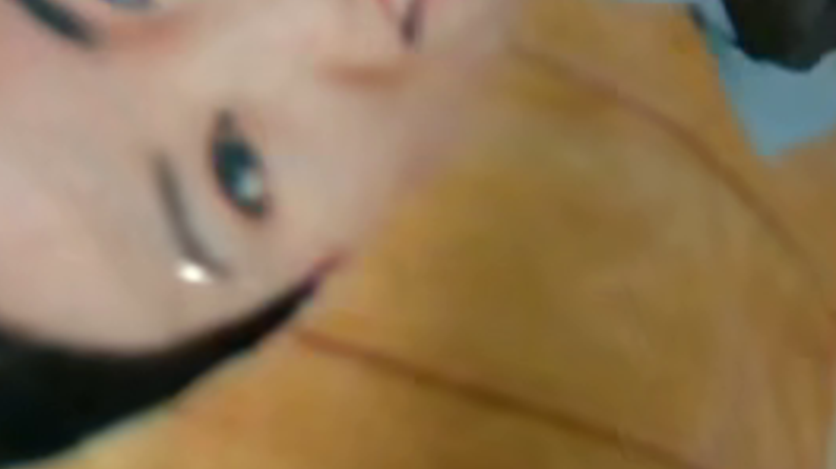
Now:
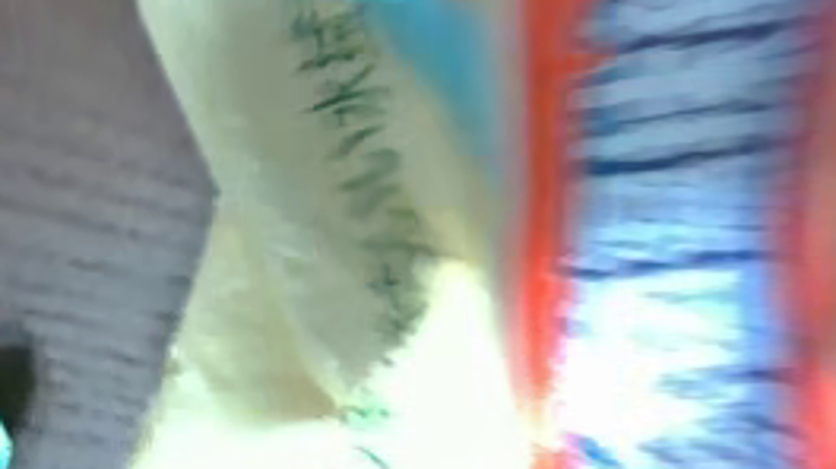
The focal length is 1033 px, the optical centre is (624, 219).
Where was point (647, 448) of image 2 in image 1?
out of view
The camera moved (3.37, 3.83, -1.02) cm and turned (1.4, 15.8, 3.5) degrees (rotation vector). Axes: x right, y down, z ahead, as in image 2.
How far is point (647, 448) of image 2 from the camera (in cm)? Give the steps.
Match in image 1: out of view, so can't triangulate
Depth ~ 12.5 cm
